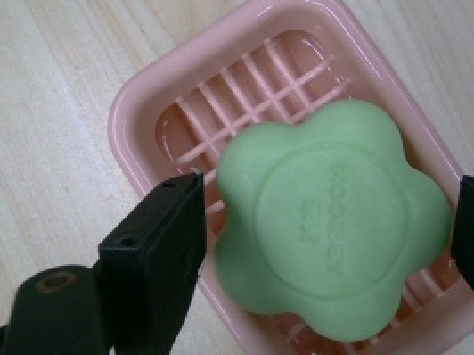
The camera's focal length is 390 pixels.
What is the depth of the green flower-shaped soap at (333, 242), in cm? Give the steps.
Physical span ≈ 6.1 cm
Endpoints: (331, 337), (336, 102)
Span in pixels = sqrt((336 - 331)^2 + (337 - 102)^2) = 235 px
Depth = focal length * physical span / span in pixels = 390 * 6.1 / 235 = 10.1 cm
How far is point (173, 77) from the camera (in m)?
0.12
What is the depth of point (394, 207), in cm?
9.8
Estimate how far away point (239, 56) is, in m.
0.12
